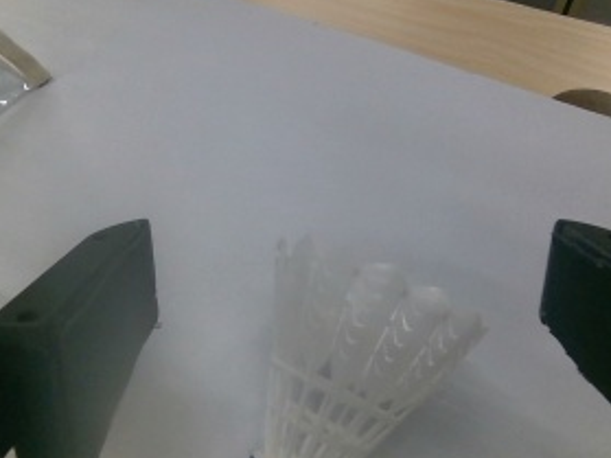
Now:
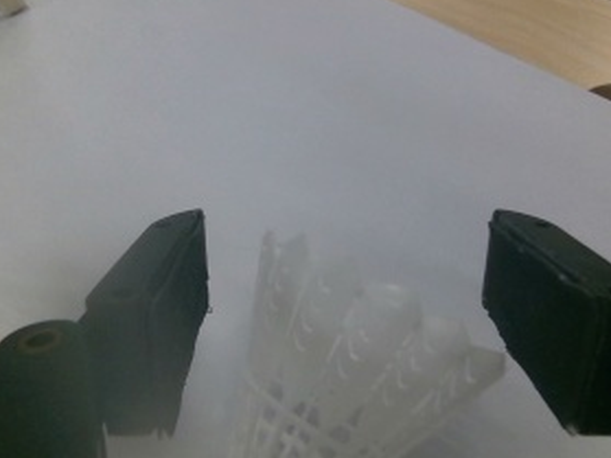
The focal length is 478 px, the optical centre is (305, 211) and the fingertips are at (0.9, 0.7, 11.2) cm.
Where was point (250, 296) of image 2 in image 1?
[270, 300]
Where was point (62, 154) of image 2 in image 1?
[95, 199]
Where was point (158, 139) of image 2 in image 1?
[178, 177]
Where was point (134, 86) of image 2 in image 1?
[152, 134]
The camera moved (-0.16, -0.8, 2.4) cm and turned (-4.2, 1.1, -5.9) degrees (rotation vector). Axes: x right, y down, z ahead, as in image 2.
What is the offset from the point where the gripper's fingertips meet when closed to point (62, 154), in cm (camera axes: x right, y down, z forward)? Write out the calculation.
Same point in image 1: (95, 199)
Lens distortion: small
Without the rotation = (95, 199) rotated by (4.2, -1.1, 5.9) degrees = (87, 141)
Parallax in x = 87 - 62 = 25 px
Pixels from centre = 87 - 305 = -218 px
Depth = (focal length * move right - pixels from centre * move ahead) / parallax = (478 * (-0.16) - (-218) * 2.4) / 25 = (-76.48 - (-523.2)) / 25 = 446.72 / 25 = 17.9 cm
Right of the camera = (x - centre x) * depth / focal length = (62 - 305) * 17.9 / 478 = -9.1 cm
Down from the camera = (y - centre y) * depth / focal length = (154 - 211) * 17.9 / 478 = -2.1 cm
Offset = (right, down, depth) - fingertips = (-9.1, -2.1, 17.9) - (0.9, 0.7, 11.2) = (-10.0, -2.8, 6.7) cm
Would the fingertips close on that exact spot? no
